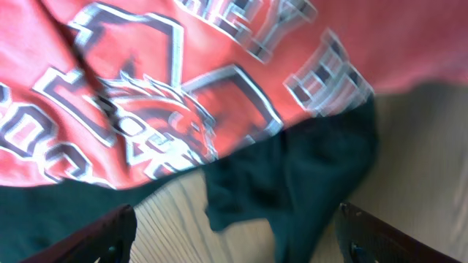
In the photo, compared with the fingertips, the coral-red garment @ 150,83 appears higher.
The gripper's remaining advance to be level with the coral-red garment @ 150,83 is 8.5 cm.
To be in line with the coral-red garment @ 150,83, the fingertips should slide 5.6 cm left.
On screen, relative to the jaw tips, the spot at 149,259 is lower.
